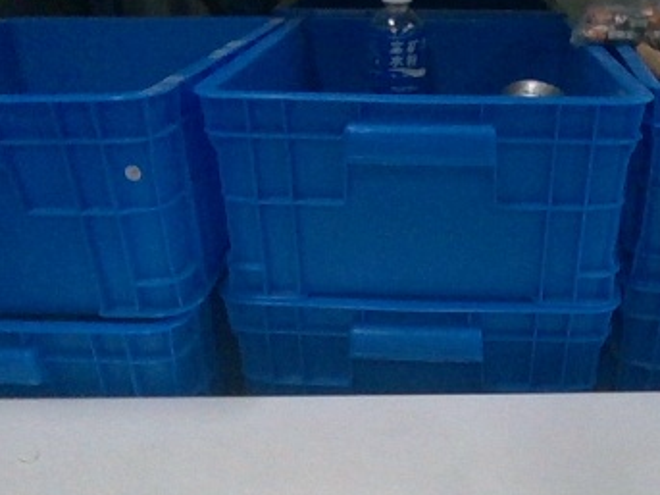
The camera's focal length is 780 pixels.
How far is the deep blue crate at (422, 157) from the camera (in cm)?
55.2
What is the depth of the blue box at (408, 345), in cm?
63.3
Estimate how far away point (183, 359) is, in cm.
59.2
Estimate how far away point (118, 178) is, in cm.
51.6
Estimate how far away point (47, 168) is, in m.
0.51
